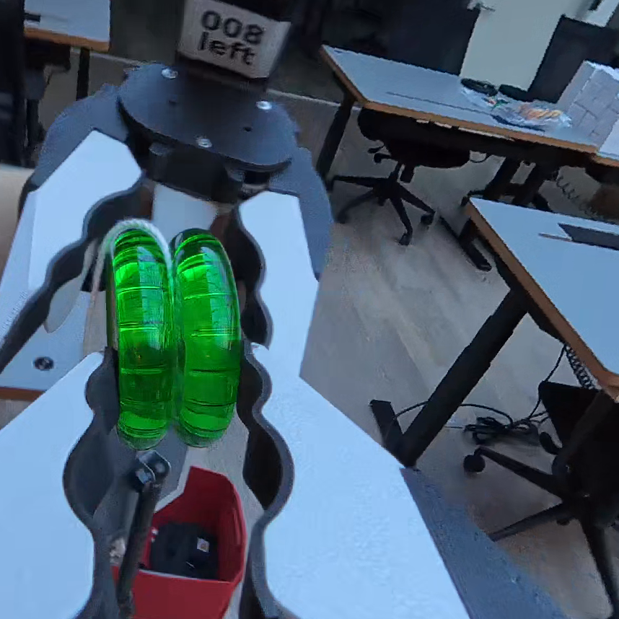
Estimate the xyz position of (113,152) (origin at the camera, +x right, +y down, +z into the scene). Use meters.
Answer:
(-0.072, -0.055, 0.210)

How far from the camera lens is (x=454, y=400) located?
6.226ft

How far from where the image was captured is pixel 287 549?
77mm

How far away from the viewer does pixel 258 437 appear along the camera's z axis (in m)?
0.102

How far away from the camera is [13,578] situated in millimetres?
65

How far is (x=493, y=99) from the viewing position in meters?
3.367

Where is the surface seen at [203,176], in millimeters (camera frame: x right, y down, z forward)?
(-43, -50, 232)

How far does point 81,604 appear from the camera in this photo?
0.207 ft

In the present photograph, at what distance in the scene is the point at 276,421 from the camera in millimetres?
104

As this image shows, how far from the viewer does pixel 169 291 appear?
130mm

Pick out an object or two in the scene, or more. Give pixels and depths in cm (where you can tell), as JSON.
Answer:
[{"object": "yoyo", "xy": [164, 340], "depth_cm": 12.6}, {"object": "red bin", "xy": [192, 563]}]
